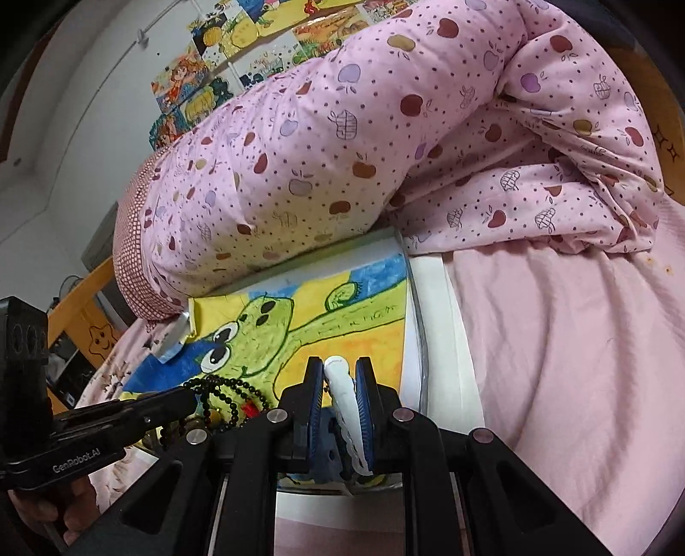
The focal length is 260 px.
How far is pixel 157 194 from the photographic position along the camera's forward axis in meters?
0.338

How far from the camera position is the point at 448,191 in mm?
236

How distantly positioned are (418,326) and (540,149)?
0.215 m

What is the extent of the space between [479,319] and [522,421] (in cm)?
8.6

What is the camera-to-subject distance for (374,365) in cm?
18.8

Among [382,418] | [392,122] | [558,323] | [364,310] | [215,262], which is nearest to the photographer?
[382,418]

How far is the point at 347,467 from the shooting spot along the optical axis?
0.095 meters

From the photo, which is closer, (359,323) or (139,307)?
(359,323)

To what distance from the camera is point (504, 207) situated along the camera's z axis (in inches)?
7.66

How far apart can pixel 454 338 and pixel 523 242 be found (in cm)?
11.8

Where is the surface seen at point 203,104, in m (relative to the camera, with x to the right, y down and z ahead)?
(-0.546, -0.785, 0.748)

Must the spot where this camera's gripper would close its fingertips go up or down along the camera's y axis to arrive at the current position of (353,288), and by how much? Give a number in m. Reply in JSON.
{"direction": "up", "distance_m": 0.047}

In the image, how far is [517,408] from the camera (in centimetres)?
10.8

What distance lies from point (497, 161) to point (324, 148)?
0.171 m

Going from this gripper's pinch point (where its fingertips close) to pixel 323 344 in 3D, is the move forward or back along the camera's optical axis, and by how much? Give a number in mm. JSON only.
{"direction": "forward", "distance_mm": 101}

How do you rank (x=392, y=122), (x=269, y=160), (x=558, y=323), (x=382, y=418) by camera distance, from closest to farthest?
(x=382, y=418)
(x=558, y=323)
(x=392, y=122)
(x=269, y=160)

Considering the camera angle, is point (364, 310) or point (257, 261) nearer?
point (364, 310)

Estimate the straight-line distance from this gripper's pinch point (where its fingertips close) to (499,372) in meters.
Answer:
0.097

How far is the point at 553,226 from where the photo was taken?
155 mm

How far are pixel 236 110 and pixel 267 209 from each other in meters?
0.188

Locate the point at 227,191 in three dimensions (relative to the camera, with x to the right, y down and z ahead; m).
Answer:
(-0.111, -0.107, 0.233)

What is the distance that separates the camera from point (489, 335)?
0.513ft

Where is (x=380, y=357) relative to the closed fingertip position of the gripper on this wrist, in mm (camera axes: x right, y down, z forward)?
(31, 8, 62)

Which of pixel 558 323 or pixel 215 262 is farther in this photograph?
pixel 215 262

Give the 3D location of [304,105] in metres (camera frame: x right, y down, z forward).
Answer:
(-0.026, -0.152, 0.166)

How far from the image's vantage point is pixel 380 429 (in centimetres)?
7.0

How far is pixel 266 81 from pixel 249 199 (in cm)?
25.8
